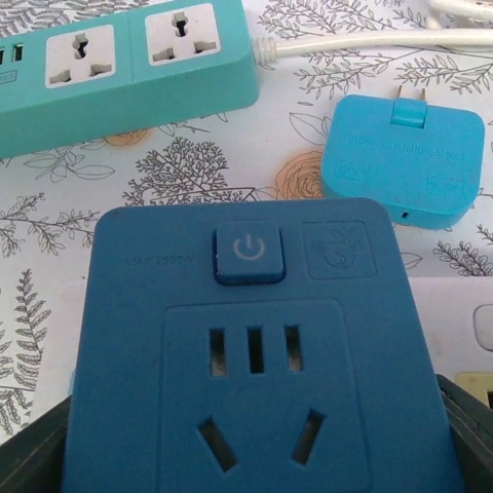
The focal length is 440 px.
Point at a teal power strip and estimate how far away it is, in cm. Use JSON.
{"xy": [145, 67], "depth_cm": 20.1}
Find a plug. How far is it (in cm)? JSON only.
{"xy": [402, 159], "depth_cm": 18.5}
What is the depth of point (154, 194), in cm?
21.0
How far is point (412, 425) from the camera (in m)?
0.074
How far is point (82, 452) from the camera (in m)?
0.070
